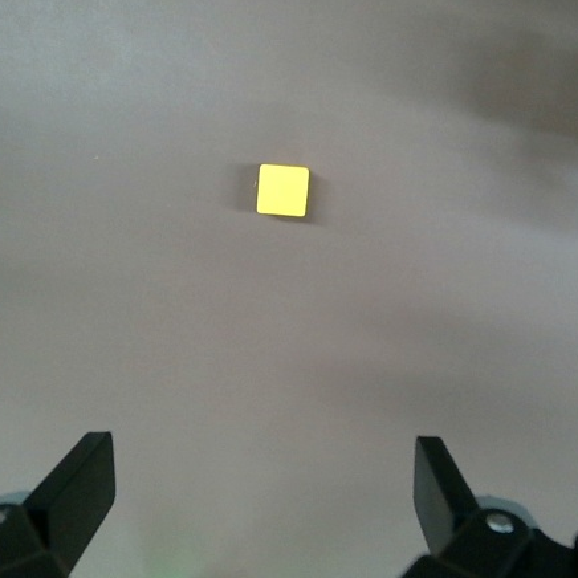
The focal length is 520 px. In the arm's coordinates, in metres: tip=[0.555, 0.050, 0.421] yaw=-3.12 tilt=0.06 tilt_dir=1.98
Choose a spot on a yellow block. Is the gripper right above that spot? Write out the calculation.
Yellow block: pixel (283, 183)
Going straight down, the gripper lands at: (281, 250)
Error right in the picture ≈ 0.004 m
Error up in the picture ≈ 0.076 m
Picture right, in the arm's axes = (cos(yaw), sin(yaw)) = (cos(-3.12), sin(-3.12)) = (-1.000, -0.022)
Picture up, in the arm's axes = (-sin(yaw), cos(yaw)) = (0.022, -1.000)
Move = error right * picture right + error up * picture up = 0.004 * (-1.000, -0.022) + 0.076 * (0.022, -1.000) = (-0.002, -0.076) m
Goal = tip + move = (0.555, 0.050) + (-0.002, -0.076) = (0.553, -0.026) m
Length of the move = sqrt((-0.002)^2 + (-0.076)^2) = 0.076 m
Lined up (within 0.02 m)? 0.076 >= 0.02, so no
